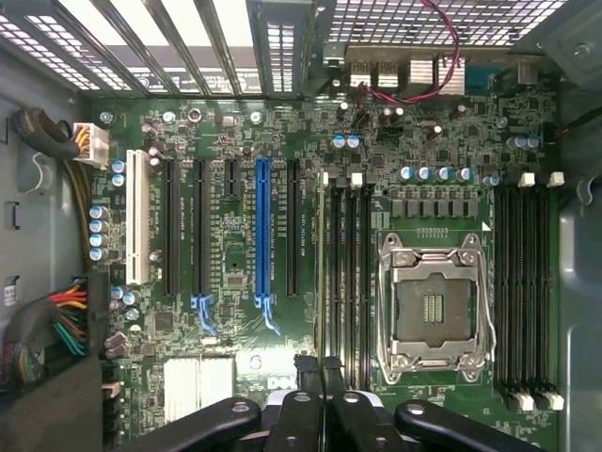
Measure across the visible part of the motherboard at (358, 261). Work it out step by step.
Actual size ≈ 31.6 cm
Edge pixels: (92, 259), (556, 263)
Apparent size = √((556 - 92)² + (263 - 259)²) = 464 px
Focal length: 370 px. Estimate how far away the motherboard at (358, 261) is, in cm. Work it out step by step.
Depth = focal length · actual size / apparent size = 370 · 31.6 / 464 = 25.2 cm
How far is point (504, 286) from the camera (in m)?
0.25
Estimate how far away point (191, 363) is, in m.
0.24
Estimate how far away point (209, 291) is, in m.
0.25
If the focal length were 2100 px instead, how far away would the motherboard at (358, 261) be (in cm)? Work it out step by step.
Depth = focal length · actual size / apparent size = 2100 · 31.6 / 464 = 143.0 cm
